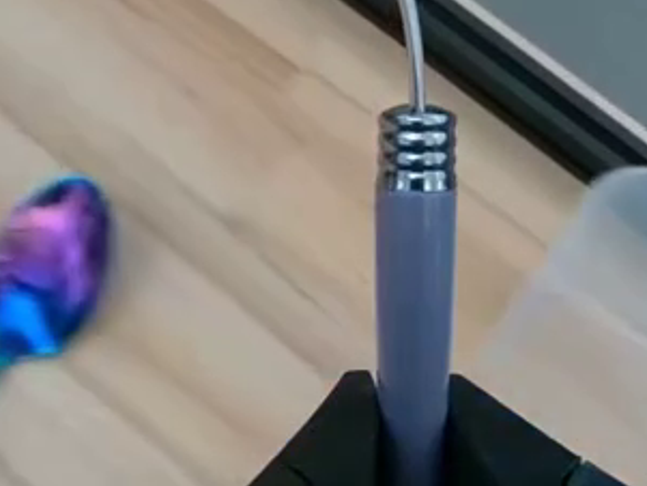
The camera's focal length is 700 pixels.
The camera's distance to the lavender-handled spoon at (409,254) comes out to 3 in.
The distance from the surface at (495,254) to the lavender-handled spoon at (409,254) is 8 in.
The camera is separated from the surface at (80,282) by 9 in.
As far as I can tell, the surface at (5,134) is 11 in from the camera.
The picture puts the surface at (314,78) at a depth of 12 in.
From the lens, the surface at (527,444) is about 3 in away.
When the surface at (87,246) and the surface at (463,102) are compared by camera distance, the farther is the surface at (463,102).
From the surface at (80,282) to the surface at (527,444) it is 8 in.
